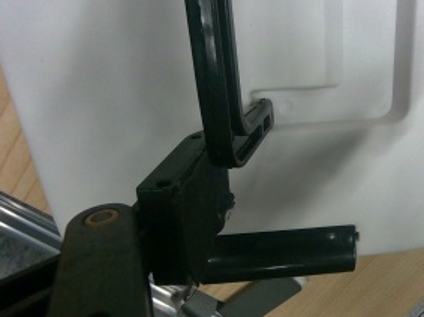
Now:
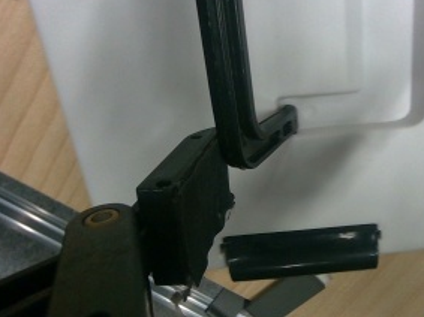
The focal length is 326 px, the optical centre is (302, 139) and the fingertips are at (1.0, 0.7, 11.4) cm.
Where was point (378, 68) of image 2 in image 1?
[358, 62]
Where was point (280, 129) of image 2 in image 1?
[261, 125]
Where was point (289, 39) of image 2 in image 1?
[264, 29]
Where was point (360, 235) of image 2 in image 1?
[339, 237]
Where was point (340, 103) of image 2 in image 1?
[318, 98]
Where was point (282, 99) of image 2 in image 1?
[255, 92]
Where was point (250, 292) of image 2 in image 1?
[224, 294]
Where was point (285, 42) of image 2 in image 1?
[260, 31]
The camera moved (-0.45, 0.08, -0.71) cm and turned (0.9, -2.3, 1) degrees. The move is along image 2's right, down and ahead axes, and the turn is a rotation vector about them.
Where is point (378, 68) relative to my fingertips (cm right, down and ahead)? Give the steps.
Same point in image 1: (358, 62)
Lens distortion: small
Without the rotation = (358, 62) rotated by (-0.9, 2.3, -1) degrees = (370, 66)
Parallax in x = 370 - 378 = -8 px, too small to triangulate
Estimated depth: about 12.6 cm
Right of the camera = (x - centre x) * depth / focal length = (378 - 302) * 12.6 / 326 = 2.9 cm
Down from the camera = (y - centre y) * depth / focal length = (68 - 139) * 12.6 / 326 = -2.7 cm
Offset = (right, down, depth) - fingertips = (2.9, -2.7, 12.6) - (1.0, 0.7, 11.4) = (1.9, -3.4, 1.2) cm
Between the fingers? no
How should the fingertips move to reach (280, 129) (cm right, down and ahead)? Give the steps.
Same point in image 1: (261, 125)
Lens distortion: small
Without the rotation = (261, 125) rotated by (-0.9, 2.3, -1) degrees = (274, 131)
Parallax in x = 274 - 280 = -6 px, too small to triangulate
Estimated depth: about 9.6 cm
Right of the camera = (x - centre x) * depth / focal length = (280 - 302) * 9.6 / 326 = -0.6 cm
Down from the camera = (y - centre y) * depth / focal length = (129 - 139) * 9.6 / 326 = -0.3 cm
Offset = (right, down, depth) - fingertips = (-0.6, -0.3, 9.6) - (1.0, 0.7, 11.4) = (-1.6, -1.0, -1.8) cm
Between the fingers? maybe
